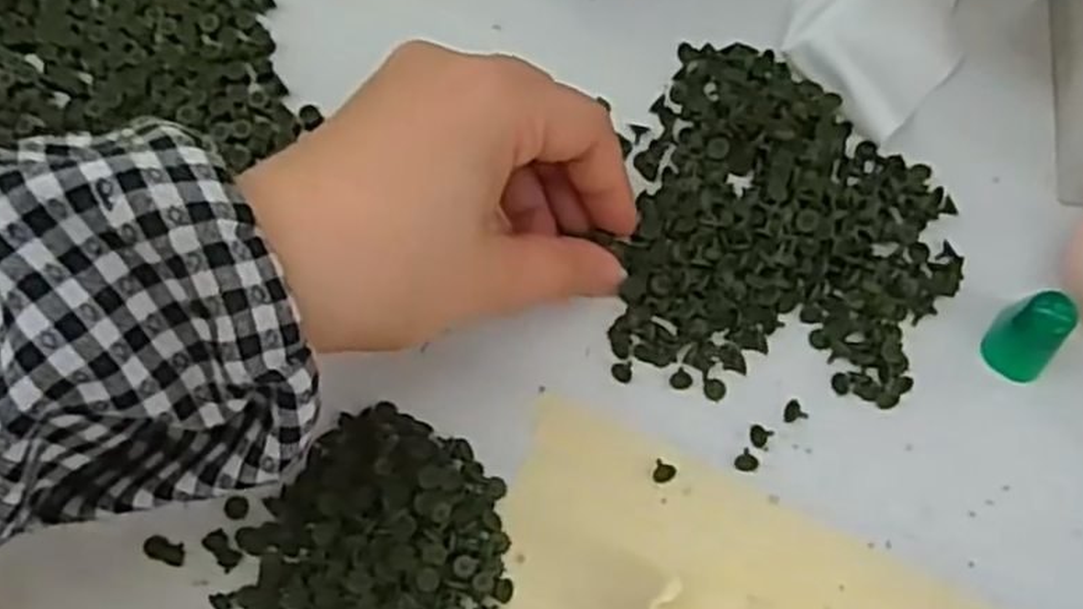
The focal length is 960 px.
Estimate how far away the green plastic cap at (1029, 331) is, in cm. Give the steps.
Edges: (1060, 291), (999, 375)
Actual size ≈ 3.1 cm
Size in the image = √((1060 − 999)² + (375 − 291)²) = 104 px
Depth = focal length × actual size / size in the image = 960 × 3.1 / 104 = 28.6 cm
